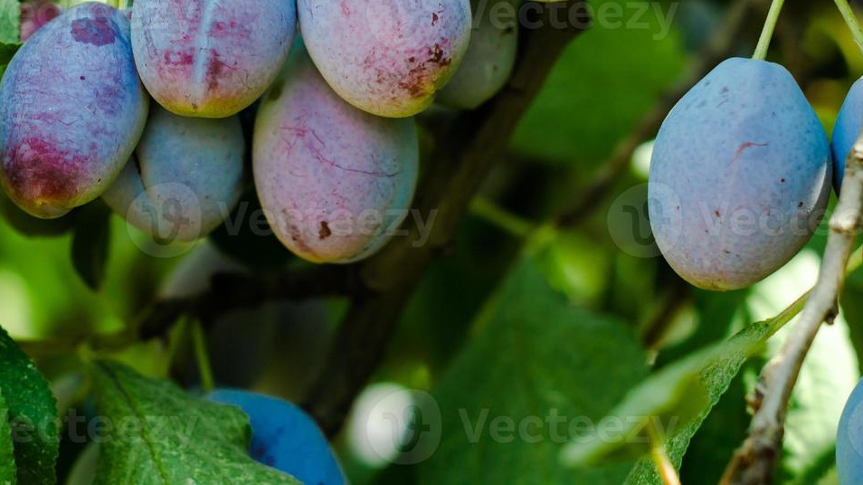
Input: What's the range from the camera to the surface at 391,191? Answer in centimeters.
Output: In this image, the depth of the surface at 391,191 is roughly 36.1 centimetres.
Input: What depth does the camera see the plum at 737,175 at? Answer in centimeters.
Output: The distance from the camera to the plum at 737,175 is 32.4 centimetres.
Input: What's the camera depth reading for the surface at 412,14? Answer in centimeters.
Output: The surface at 412,14 lies at roughly 34.1 centimetres from the camera.
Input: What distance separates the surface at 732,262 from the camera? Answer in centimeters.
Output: The surface at 732,262 appears at a camera distance of 32.5 centimetres.
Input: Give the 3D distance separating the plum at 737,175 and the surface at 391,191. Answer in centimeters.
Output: The distance of the plum at 737,175 from the surface at 391,191 is about 6.8 centimetres.
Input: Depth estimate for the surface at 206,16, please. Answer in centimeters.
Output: The surface at 206,16 has a depth from the camera of 34.7 centimetres.
